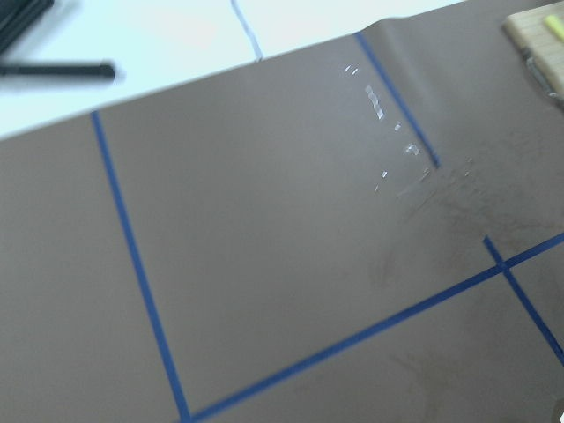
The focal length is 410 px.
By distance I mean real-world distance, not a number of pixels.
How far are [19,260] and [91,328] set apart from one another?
5.02 inches

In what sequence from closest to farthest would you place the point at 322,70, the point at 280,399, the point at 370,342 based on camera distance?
the point at 280,399 → the point at 370,342 → the point at 322,70

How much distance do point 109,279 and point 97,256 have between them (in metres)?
0.035

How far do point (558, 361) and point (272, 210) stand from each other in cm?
37.4

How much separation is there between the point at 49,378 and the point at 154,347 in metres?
0.112

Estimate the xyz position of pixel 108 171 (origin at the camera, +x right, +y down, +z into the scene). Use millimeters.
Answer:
(-232, -57, 546)

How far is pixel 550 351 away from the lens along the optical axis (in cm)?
46.5

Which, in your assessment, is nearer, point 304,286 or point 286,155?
point 304,286

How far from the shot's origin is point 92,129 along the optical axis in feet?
1.884

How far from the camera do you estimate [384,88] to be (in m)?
0.626

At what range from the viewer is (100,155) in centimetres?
55.6

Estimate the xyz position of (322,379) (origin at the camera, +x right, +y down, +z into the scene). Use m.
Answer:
(0.044, 0.179, 0.444)

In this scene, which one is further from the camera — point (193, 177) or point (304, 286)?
point (193, 177)

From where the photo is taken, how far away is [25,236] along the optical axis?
1.649 feet

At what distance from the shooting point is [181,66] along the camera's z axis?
2.125ft

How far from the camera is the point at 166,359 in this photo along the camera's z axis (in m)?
0.447

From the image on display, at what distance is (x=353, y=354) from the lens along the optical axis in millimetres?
456

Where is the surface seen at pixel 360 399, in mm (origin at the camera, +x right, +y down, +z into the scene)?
(84, 198, 437)

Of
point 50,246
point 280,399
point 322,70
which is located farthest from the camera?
point 322,70

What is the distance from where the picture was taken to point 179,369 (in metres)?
0.443

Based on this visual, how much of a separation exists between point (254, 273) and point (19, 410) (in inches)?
11.05

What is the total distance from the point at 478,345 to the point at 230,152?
39.1cm

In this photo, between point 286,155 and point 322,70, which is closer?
point 286,155
